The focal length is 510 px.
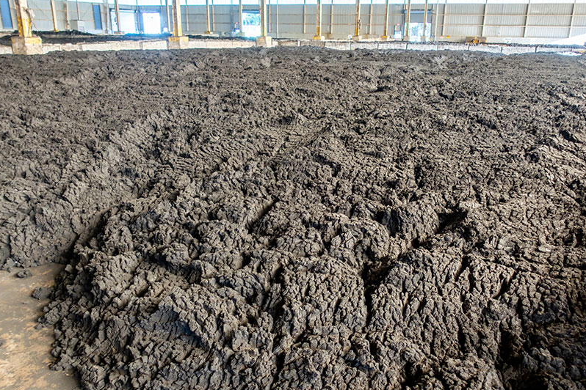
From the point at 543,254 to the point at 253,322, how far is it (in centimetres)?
214

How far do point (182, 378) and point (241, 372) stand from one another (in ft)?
1.16

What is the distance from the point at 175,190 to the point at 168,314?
2.03 meters

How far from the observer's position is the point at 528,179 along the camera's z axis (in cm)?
473

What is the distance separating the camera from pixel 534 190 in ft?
14.9

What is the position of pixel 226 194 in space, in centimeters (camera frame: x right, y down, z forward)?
(-63, 0, 490)

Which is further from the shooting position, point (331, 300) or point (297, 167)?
point (297, 167)

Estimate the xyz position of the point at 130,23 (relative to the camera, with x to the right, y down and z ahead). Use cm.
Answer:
(-1592, -1687, 5161)

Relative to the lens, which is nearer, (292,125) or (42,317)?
(42,317)

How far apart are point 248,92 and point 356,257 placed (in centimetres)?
465

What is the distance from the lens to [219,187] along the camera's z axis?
197 inches

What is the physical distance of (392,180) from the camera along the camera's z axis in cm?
482

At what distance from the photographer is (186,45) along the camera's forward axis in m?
15.0

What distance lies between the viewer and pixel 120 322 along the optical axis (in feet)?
11.3

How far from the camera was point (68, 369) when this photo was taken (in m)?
3.27

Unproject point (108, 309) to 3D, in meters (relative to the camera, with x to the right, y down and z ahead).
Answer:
(-1.28, 0.80, 3.60)

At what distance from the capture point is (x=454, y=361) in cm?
287

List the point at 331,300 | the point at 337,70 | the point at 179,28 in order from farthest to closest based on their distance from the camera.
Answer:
the point at 179,28 > the point at 337,70 > the point at 331,300

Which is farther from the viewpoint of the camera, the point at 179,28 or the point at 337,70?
the point at 179,28

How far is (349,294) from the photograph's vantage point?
3.39m

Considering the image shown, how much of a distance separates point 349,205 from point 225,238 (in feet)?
3.60

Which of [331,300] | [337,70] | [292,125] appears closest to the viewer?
[331,300]

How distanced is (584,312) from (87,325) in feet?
10.8
